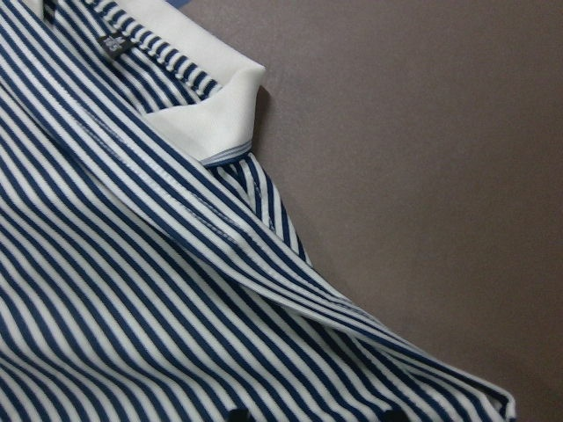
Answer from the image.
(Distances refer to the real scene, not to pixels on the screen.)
**The spot at (x=338, y=287) to the spot at (x=146, y=332), how far? A rough figure will do.**
3 in

**From the camera's point of view, is the spot at (x=146, y=332) more than 3 in away? (yes/no)**
Yes

**Please identify which of the spot at (x=412, y=407) and the spot at (x=4, y=141) is nearest the camera.**
The spot at (x=412, y=407)

**Depth difference? the spot at (x=537, y=17) vs. the spot at (x=338, y=287). A rough figure will do.**
1 in

**camera to the spot at (x=548, y=251) distance pls
A rough figure will do.**
7 in

**distance from camera to the spot at (x=469, y=235)? A rough figure will do.**
7 in

